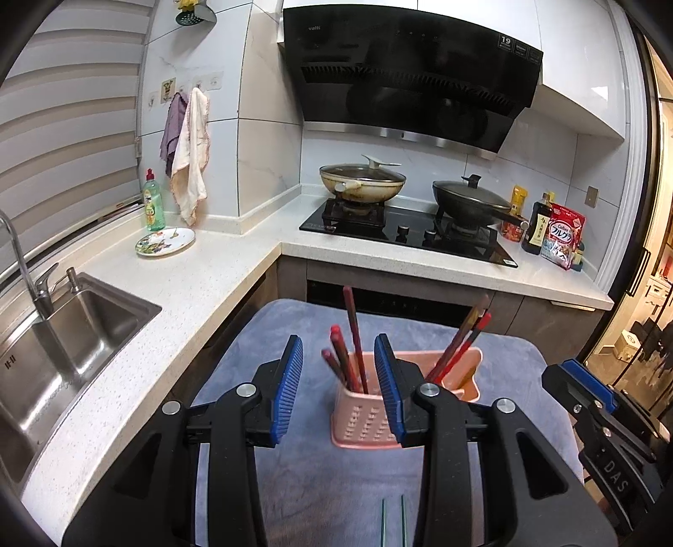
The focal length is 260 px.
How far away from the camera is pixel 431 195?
115.1 centimetres

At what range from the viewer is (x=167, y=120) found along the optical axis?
0.569 meters

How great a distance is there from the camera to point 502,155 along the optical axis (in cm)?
97.0

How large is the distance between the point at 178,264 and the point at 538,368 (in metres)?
0.917

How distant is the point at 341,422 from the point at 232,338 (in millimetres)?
343

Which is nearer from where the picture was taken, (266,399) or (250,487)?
(250,487)

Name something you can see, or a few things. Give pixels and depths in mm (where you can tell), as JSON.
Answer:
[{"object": "black range hood", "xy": [412, 71], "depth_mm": 655}, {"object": "grey-blue cloth", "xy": [302, 475], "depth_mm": 263}, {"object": "gas hob", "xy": [404, 232], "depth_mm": 817}, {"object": "L-shaped pale speckled countertop", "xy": [236, 269], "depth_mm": 591}, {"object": "steel sink", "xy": [71, 336]}, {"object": "pink utensil holder", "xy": [370, 416], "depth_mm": 260}]

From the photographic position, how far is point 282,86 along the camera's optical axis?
0.787 m

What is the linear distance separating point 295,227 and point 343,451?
69.9 centimetres

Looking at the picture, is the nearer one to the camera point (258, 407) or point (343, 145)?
point (258, 407)

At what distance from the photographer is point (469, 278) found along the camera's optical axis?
0.685m

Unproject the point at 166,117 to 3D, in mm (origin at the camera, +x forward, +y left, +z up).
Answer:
(608, 570, 521)

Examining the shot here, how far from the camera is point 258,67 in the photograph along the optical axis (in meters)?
0.588

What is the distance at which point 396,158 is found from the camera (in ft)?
3.619

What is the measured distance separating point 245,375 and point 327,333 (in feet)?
0.615

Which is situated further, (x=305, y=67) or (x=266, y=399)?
(x=305, y=67)

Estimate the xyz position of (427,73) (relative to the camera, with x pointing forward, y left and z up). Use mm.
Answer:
(643, -307, 676)

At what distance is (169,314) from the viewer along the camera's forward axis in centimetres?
41.8
